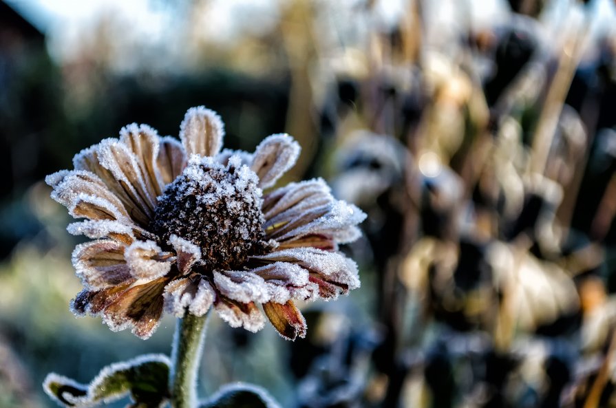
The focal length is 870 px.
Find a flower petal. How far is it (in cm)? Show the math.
Location: (320, 265)
Endpoints: (254, 257), (358, 278)
Size in the image = √((358 − 254)² + (278 − 257)²) = 106 px
Real size ≈ 2.0 cm
Depth = focal length × real size / size in the image = 870 × 2.0 / 106 = 16.4 cm
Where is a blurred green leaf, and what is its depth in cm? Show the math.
Location: (115, 383)
Endpoints: (47, 393), (168, 376)
Size in the image = √((168 − 47)² + (393 − 376)²) = 122 px
Real size ≈ 2.5 cm
Depth = focal length × real size / size in the image = 870 × 2.5 / 122 = 17.8 cm
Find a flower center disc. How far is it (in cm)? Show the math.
Location: (214, 212)
Endpoints: (174, 181), (262, 250)
Size in the image = √((262 − 174)² + (250 − 181)²) = 112 px
Real size ≈ 2.3 cm
Depth = focal length × real size / size in the image = 870 × 2.3 / 112 = 17.9 cm
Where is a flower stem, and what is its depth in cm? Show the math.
Location: (186, 360)
Endpoints: (181, 407), (192, 314)
Size in the image = √((192 − 181)² + (407 − 314)²) = 94 px
Real size ≈ 1.9 cm
Depth = focal length × real size / size in the image = 870 × 1.9 / 94 = 17.6 cm
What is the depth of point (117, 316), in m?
0.159
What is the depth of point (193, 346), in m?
0.174
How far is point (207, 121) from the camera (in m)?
0.190
